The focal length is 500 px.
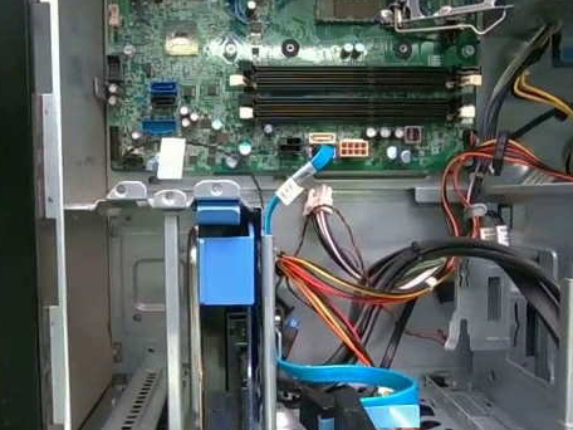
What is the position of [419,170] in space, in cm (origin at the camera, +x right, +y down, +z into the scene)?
(9.1, -3.1, 35.0)

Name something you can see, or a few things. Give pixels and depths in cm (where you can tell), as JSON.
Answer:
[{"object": "loose blue cable", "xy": [353, 376]}, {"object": "disk", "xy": [229, 268], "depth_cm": 19.2}]

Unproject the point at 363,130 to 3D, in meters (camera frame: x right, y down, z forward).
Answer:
(0.051, -0.056, 0.336)

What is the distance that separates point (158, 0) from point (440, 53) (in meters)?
0.190

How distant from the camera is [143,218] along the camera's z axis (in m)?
0.340

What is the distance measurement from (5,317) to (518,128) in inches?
13.24

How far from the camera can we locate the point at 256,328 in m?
0.202

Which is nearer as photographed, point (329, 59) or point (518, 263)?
point (518, 263)

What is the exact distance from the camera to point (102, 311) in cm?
31.4

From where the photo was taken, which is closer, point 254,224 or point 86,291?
point 254,224

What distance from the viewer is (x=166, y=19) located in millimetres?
323

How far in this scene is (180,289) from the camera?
0.196 meters

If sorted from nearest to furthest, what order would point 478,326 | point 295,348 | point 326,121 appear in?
point 478,326
point 326,121
point 295,348

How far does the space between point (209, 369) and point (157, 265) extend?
0.159 m

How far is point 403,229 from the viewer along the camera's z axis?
1.168ft

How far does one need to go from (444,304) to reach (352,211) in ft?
0.314

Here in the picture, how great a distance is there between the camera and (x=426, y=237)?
35.8 centimetres

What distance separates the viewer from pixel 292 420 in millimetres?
285
